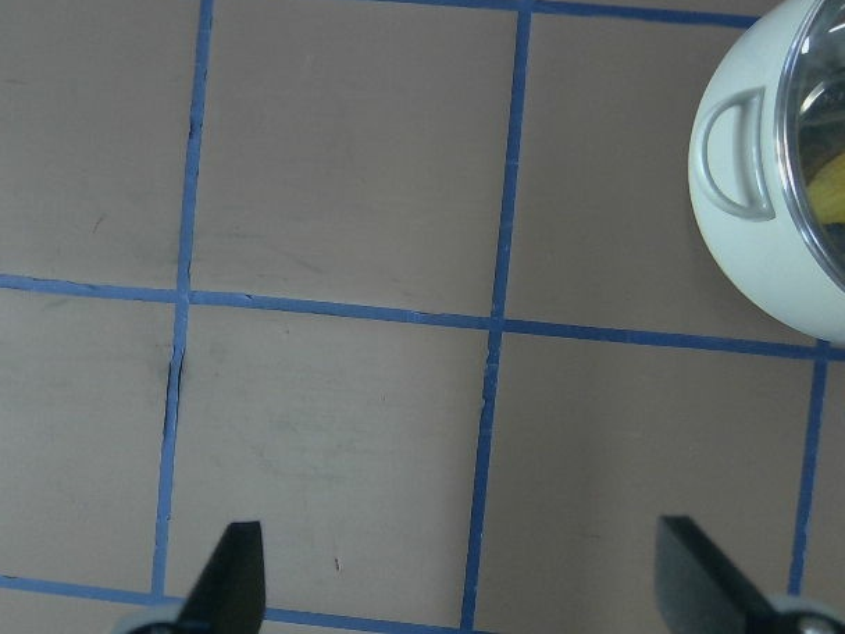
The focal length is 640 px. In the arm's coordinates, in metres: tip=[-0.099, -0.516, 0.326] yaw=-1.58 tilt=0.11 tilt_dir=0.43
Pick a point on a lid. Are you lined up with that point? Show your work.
Lid: at (822, 188)
Going straight down, the gripper lands at: (441, 376)
Error right in the picture ≈ 0.232 m
Error up in the picture ≈ 0.124 m
Picture right, in the arm's axes = (cos(yaw), sin(yaw)) = (cos(-1.58), sin(-1.58)) = (-0.009, -1.000)
Picture up, in the arm's axes = (-sin(yaw), cos(yaw)) = (1.000, -0.009)
Move = error right × picture right + error up × picture up = 0.232 × (-0.009, -1.000) + 0.124 × (1.000, -0.009) = (0.122, -0.233) m
New position = tip + move = (-0.099, -0.516) + (0.122, -0.233) = (0.023, -0.749) m
Length of the move = √(0.122² + (-0.233)²) = 0.263 m
Lined up (within 0.02 m)? 0.263 ≥ 0.02, so no
